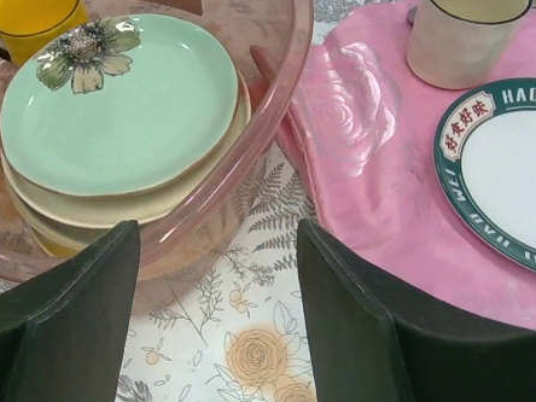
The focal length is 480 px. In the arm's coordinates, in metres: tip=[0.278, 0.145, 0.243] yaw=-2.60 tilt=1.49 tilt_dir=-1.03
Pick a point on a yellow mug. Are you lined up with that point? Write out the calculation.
Yellow mug: at (36, 9)
Spot straight below the gripper: (239, 382)
Offset right in the picture ≈ -0.190 m
Offset up in the picture ≈ 0.326 m
Picture right, in the arm's axes = (cos(yaw), sin(yaw)) = (cos(-2.60), sin(-2.60)) = (-0.857, -0.516)
Picture up, in the arm's axes = (-sin(yaw), cos(yaw)) = (0.516, -0.857)
Move = offset right × picture right + offset up × picture up = -0.190 × (-0.857, -0.516) + 0.326 × (0.516, -0.857) = (0.331, -0.181) m
New position = tip + move = (0.278, 0.145) + (0.331, -0.181) = (0.609, -0.036) m
Distance to move = √(0.331² + (-0.181)²) = 0.377 m
Lined up (within 0.02 m)? 0.377 ≥ 0.02, so no
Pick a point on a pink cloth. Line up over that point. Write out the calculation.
Pink cloth: at (359, 132)
Spot straight below the gripper: (239, 382)
Offset right in the picture ≈ 0.114 m
Offset up in the picture ≈ 0.209 m
Picture right, in the arm's axes = (cos(yaw), sin(yaw)) = (cos(-2.60), sin(-2.60)) = (-0.857, -0.516)
Picture up, in the arm's axes = (-sin(yaw), cos(yaw)) = (0.516, -0.857)
Move = offset right × picture right + offset up × picture up = 0.114 × (-0.857, -0.516) + 0.209 × (0.516, -0.857) = (0.010, -0.238) m
New position = tip + move = (0.278, 0.145) + (0.010, -0.238) = (0.288, -0.093) m
Distance to move = √(0.010² + (-0.238)²) = 0.238 m
Already lined up (within 0.02 m)? 0.238 ≥ 0.02, so no
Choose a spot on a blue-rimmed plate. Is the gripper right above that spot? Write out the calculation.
Blue-rimmed plate: at (519, 141)
Spot straight below the gripper: (239, 382)
Offset right in the picture ≈ 0.252 m
Offset up in the picture ≈ 0.190 m
Picture right, in the arm's axes = (cos(yaw), sin(yaw)) = (cos(-2.60), sin(-2.60)) = (-0.857, -0.516)
Picture up, in the arm's axes = (-sin(yaw), cos(yaw)) = (0.516, -0.857)
Move = offset right × picture right + offset up × picture up = 0.252 × (-0.857, -0.516) + 0.190 × (0.516, -0.857) = (-0.118, -0.293) m
New position = tip + move = (0.278, 0.145) + (-0.118, -0.293) = (0.160, -0.148) m
Distance to move = √((-0.118)² + (-0.293)²) = 0.316 m
Lined up (within 0.02 m)? 0.316 ≥ 0.02, so no
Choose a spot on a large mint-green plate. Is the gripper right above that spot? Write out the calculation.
Large mint-green plate: at (115, 122)
Spot straight below the gripper: (239, 382)
Offset right in the picture ≈ -0.095 m
Offset up in the picture ≈ 0.183 m
Picture right, in the arm's axes = (cos(yaw), sin(yaw)) = (cos(-2.60), sin(-2.60)) = (-0.857, -0.516)
Picture up, in the arm's axes = (-sin(yaw), cos(yaw)) = (0.516, -0.857)
Move = offset right × picture right + offset up × picture up = -0.095 × (-0.857, -0.516) + 0.183 × (0.516, -0.857) = (0.176, -0.108) m
New position = tip + move = (0.278, 0.145) + (0.176, -0.108) = (0.454, 0.037) m
Distance to move = √(0.176² + (-0.108)²) = 0.206 m
Lined up (within 0.02 m)? 0.206 ≥ 0.02, so no
